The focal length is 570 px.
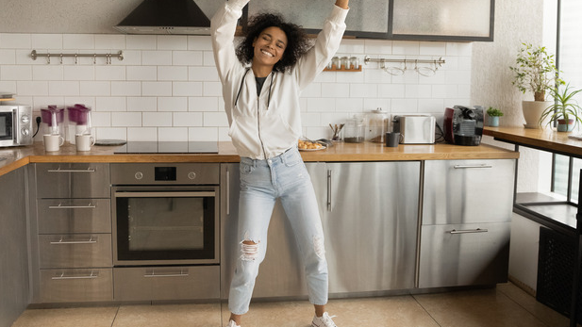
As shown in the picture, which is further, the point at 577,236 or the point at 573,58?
the point at 573,58

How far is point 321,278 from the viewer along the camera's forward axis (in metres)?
2.81

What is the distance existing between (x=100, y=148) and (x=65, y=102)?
516 millimetres

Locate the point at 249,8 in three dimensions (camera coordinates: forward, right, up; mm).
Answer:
(3258, -239, 895)

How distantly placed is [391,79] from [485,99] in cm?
67

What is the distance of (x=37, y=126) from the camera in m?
3.51

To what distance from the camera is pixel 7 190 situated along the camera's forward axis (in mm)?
2667

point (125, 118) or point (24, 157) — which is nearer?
point (24, 157)

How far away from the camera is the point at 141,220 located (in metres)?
3.06

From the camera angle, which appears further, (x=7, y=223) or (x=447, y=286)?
(x=447, y=286)

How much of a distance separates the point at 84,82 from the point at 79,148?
0.65 metres

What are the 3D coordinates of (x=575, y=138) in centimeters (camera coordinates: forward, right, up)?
(299, 149, 13)

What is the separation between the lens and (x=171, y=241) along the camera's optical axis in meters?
3.09

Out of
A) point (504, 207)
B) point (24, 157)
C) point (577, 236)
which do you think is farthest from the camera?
point (504, 207)

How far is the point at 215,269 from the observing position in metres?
3.13

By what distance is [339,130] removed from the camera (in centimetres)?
371

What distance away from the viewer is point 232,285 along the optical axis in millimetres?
2729

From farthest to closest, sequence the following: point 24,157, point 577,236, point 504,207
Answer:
point 504,207
point 24,157
point 577,236

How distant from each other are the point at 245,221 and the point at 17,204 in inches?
45.7

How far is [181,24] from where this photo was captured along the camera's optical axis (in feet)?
10.2

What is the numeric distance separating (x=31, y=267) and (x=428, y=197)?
2195 mm

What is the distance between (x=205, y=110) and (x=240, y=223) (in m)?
1.18

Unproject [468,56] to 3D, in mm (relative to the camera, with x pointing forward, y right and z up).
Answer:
(3859, 1199, 727)
